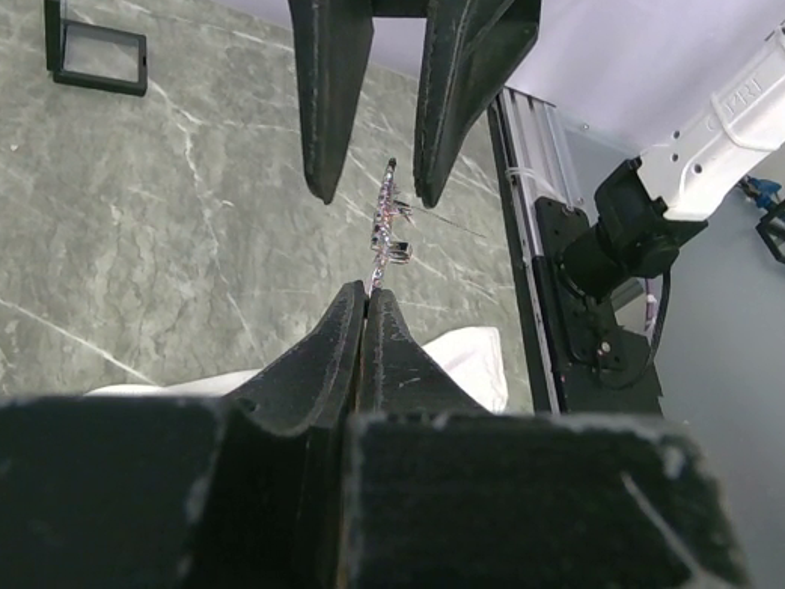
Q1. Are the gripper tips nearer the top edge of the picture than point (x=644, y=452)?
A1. yes

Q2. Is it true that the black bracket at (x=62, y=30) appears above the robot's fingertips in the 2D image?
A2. yes

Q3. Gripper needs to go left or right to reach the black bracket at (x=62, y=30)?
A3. left

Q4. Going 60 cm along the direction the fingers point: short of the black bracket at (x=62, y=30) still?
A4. no

